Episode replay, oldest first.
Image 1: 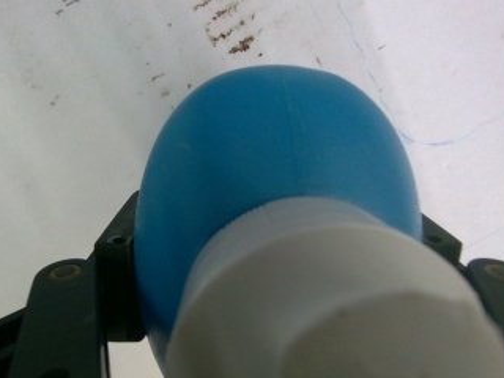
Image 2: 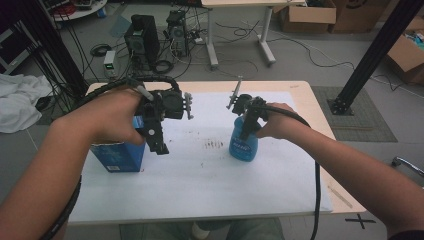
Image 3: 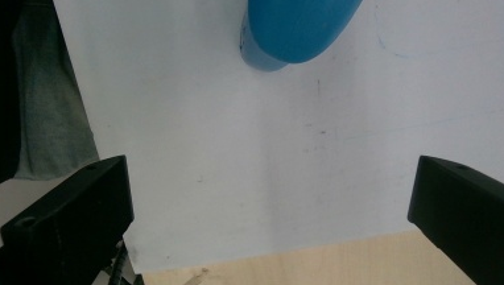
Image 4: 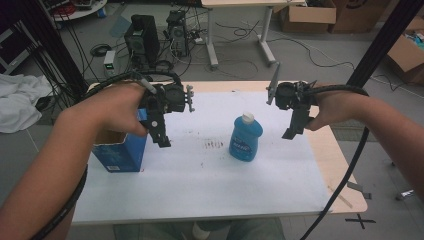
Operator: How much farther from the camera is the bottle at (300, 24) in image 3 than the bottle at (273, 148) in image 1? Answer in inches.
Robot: 1.5 inches
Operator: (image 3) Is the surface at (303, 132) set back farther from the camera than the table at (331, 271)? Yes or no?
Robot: no
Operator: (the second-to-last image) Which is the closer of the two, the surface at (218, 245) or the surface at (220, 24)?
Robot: the surface at (220, 24)
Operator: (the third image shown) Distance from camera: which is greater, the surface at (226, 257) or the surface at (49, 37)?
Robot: the surface at (49, 37)
